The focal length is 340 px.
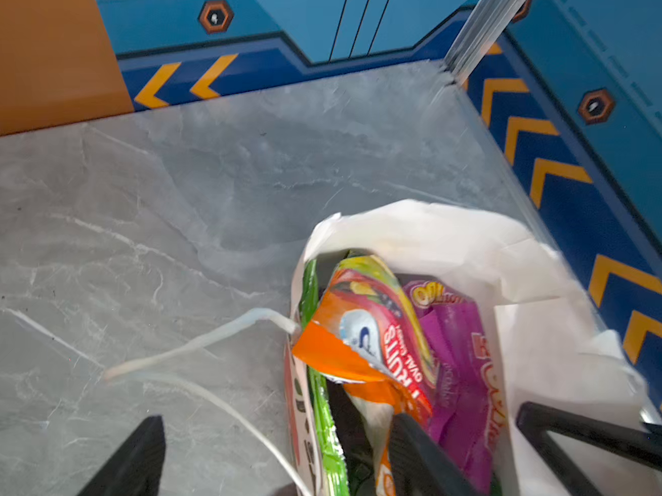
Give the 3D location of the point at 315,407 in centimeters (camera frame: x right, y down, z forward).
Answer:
(-1.1, 8.6, 19.9)

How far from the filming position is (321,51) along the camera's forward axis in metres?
0.55

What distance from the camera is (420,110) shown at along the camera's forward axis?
60.0 cm

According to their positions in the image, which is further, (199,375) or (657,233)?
(657,233)

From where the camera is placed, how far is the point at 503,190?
0.58m

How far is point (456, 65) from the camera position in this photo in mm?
680

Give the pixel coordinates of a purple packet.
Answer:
(461, 379)

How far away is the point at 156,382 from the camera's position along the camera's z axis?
0.35 m

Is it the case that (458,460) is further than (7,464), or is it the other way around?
(7,464)

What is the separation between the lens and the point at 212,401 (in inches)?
14.23

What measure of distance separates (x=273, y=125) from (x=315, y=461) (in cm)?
43.6

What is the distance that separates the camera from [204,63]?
468mm

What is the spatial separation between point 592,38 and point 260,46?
0.46m

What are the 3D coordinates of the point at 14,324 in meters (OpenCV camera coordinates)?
(-0.356, 0.081, 0.334)

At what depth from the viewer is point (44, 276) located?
357 mm

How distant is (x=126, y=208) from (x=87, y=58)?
18.3 cm

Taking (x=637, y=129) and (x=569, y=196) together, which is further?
(x=569, y=196)

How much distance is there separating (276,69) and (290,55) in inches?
1.16
